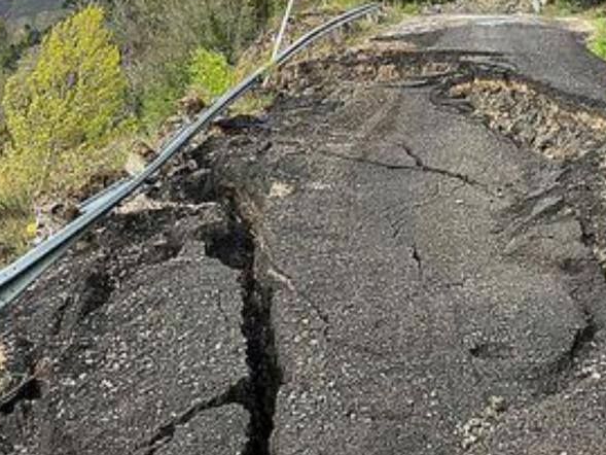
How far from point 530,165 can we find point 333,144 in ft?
6.14

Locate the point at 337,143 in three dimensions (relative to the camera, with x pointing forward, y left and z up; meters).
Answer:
(7.61, -0.34, 0.80)

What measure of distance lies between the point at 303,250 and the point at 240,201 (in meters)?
1.39

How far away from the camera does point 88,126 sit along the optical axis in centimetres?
1391

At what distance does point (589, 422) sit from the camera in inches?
127

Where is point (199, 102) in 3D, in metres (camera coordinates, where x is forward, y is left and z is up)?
(10.09, 1.27, 1.55)

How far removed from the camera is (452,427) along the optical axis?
3393mm

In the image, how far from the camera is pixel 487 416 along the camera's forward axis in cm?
343

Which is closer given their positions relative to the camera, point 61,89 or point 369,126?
point 369,126

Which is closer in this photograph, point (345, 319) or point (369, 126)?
point (345, 319)

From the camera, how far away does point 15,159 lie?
13.8m

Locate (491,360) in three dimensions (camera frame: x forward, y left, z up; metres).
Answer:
(3.92, -0.95, -0.67)

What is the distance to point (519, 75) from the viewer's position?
9382 millimetres

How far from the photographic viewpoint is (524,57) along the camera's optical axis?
10.7 meters

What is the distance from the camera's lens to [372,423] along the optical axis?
11.3 feet

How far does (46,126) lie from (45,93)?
62 centimetres

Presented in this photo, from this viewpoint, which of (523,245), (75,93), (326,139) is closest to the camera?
(523,245)

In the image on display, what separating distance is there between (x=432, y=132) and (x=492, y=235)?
8.60ft

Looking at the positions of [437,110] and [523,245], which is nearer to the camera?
[523,245]

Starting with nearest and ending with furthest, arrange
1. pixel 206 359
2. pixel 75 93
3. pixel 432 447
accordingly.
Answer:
1. pixel 432 447
2. pixel 206 359
3. pixel 75 93

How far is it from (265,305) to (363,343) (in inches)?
31.9

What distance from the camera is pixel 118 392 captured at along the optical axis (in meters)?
3.88

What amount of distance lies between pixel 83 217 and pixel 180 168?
1952 millimetres
